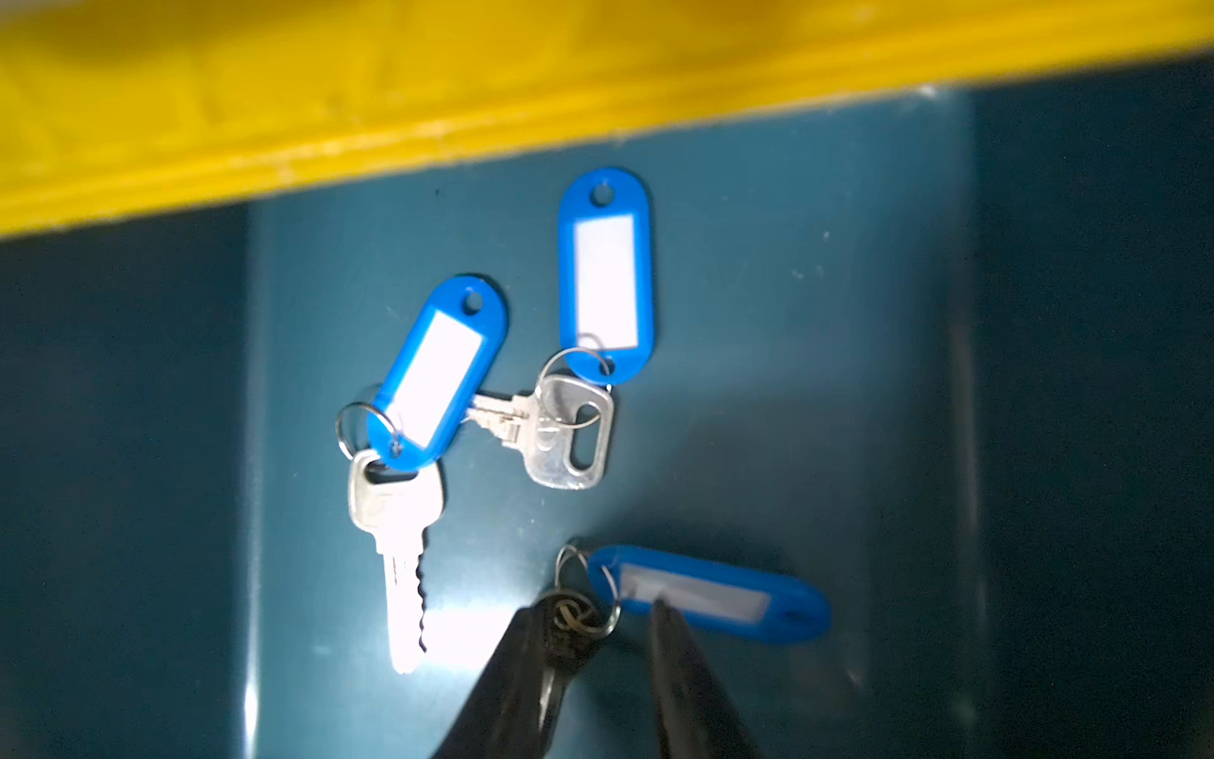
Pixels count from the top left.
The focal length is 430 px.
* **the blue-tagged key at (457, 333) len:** 5.2 cm.
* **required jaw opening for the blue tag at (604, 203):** 2.3 cm.
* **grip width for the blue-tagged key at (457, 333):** 2.2 cm.
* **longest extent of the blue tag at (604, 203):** 5.2 cm.
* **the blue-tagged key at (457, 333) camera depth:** 11.2 cm.
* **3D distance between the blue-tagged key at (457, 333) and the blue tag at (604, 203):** 5.0 cm.
